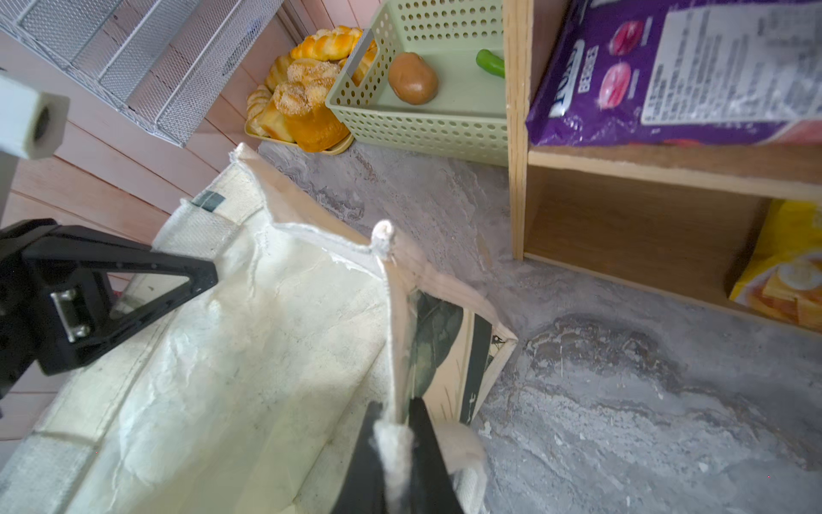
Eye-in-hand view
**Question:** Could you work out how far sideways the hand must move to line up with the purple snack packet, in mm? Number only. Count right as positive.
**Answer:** 131

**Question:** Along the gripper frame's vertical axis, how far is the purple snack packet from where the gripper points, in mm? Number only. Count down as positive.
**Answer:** -96

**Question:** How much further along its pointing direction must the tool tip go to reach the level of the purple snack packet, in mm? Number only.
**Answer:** 76

